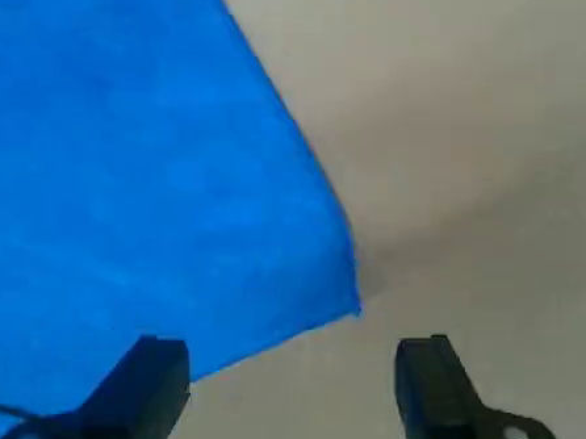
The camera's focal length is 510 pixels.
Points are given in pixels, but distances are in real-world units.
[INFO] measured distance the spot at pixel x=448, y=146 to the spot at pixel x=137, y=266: 16.7 cm
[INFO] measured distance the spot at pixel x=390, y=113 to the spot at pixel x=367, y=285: 8.8 cm
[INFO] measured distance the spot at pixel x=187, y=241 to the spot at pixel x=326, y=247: 7.0 cm
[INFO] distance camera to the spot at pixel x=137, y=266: 26.8 cm
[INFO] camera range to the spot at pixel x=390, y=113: 23.3 cm
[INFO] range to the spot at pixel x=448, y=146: 23.5 cm
